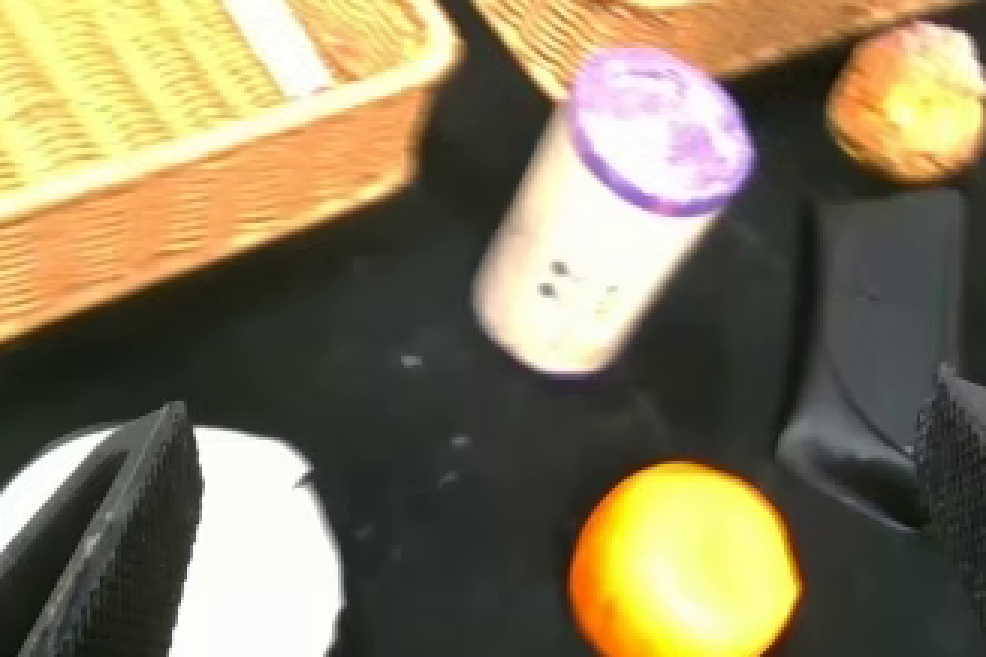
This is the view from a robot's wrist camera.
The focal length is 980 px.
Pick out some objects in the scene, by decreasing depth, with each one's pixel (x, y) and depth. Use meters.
black plastic object: [888, 272], 0.435 m
white purple-lidded container: [646, 152], 0.299 m

